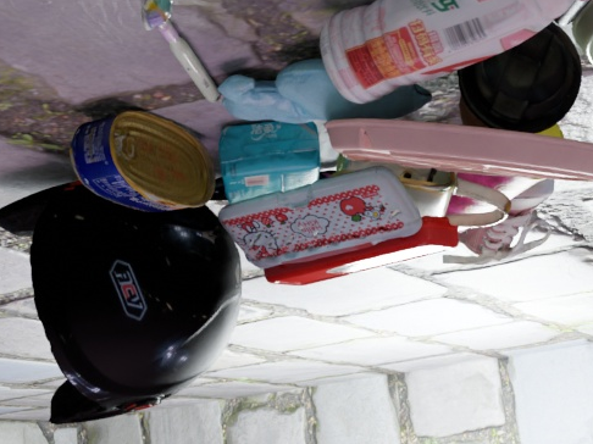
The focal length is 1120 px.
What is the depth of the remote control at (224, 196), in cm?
115.7
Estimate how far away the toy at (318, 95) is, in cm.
89.1
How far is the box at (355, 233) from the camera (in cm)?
108.2
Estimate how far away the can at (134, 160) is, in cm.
98.6
